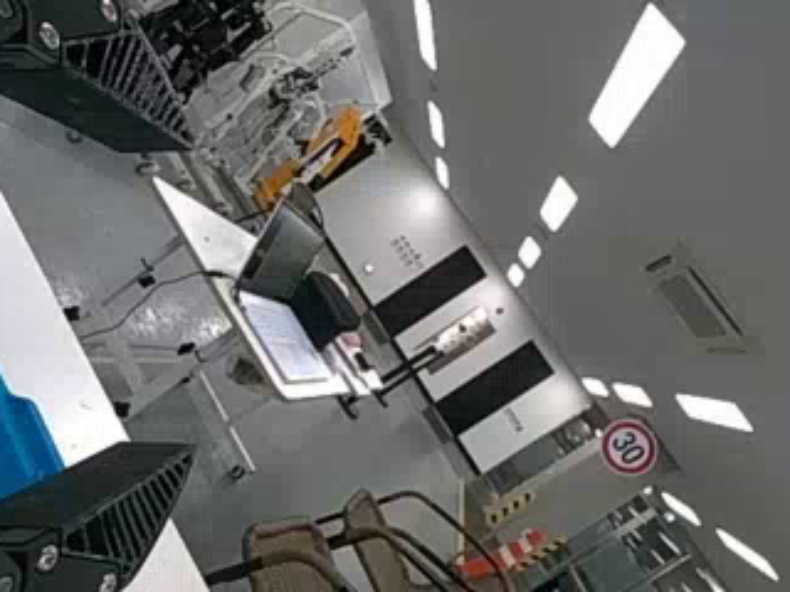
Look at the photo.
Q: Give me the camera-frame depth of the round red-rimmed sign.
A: In camera coordinates, the round red-rimmed sign has a depth of 4.51 meters.
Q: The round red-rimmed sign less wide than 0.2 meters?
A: no
